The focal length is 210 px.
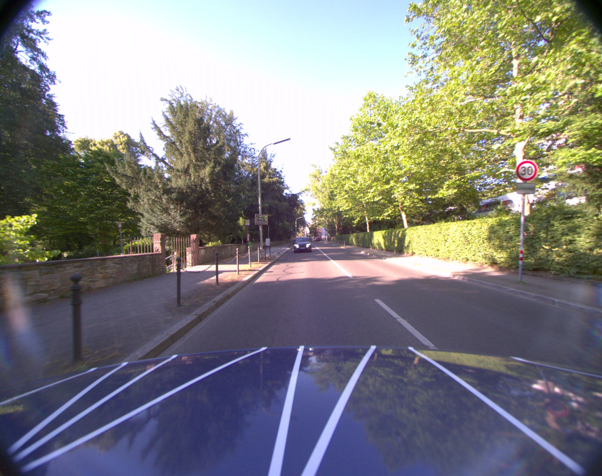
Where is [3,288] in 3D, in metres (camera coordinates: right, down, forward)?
(-5.82, 0.94, 4.11)

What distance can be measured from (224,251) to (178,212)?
12.2ft

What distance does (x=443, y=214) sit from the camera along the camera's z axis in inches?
1348

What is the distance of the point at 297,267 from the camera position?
1175 cm

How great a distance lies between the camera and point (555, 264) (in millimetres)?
6207

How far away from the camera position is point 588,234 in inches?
218

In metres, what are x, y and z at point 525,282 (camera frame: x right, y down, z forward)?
(6.97, 1.32, 6.58)

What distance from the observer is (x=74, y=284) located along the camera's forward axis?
209 inches

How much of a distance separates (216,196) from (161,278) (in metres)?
6.55

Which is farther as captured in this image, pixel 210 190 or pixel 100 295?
pixel 210 190

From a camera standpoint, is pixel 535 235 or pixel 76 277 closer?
pixel 76 277

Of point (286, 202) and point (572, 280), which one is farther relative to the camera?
point (286, 202)

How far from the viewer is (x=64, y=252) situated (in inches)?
1482

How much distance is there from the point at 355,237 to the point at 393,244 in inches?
528

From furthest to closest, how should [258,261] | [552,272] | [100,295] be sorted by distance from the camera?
1. [258,261]
2. [552,272]
3. [100,295]

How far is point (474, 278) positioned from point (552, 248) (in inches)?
83.1

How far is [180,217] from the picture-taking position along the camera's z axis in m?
11.5

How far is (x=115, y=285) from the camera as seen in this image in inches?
250

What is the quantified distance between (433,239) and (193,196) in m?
13.8

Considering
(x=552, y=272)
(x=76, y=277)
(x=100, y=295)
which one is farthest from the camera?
(x=552, y=272)

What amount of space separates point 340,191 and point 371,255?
67.4ft

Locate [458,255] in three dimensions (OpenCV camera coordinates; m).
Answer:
(7.52, 0.73, 10.19)

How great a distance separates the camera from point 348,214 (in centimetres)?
4296
